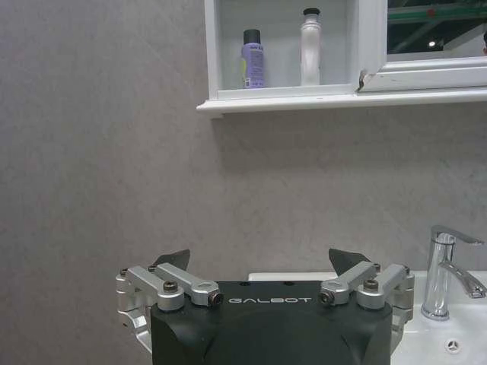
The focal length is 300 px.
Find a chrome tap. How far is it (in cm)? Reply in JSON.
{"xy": [442, 266], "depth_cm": 56.8}
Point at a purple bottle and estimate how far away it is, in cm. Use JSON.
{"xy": [253, 49], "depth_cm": 56.9}
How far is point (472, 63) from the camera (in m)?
0.50
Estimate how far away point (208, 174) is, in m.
0.68
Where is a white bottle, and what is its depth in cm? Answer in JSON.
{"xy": [312, 26], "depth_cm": 54.6}
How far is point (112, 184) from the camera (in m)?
0.70
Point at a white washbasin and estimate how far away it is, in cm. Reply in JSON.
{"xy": [455, 341], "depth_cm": 55.5}
